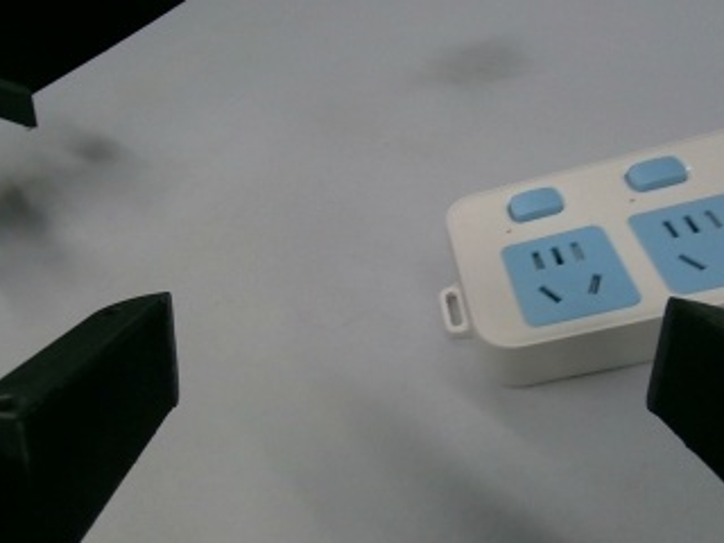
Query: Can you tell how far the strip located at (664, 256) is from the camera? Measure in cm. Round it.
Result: About 15 cm.
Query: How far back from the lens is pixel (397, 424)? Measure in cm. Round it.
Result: I'd estimate 17 cm.
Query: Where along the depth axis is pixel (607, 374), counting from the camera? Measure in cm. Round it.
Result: Close to 16 cm.
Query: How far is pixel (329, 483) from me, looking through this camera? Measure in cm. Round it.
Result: That's 17 cm.
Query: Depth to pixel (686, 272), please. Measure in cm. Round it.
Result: Roughly 14 cm from the viewpoint.
